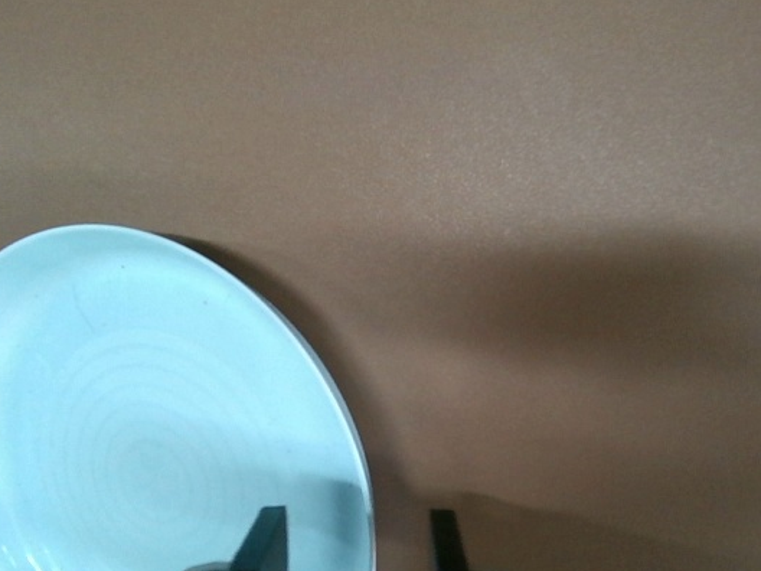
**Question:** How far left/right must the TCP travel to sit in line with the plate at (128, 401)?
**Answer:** 8.5 centimeters left

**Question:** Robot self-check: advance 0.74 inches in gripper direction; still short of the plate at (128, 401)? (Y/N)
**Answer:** Y

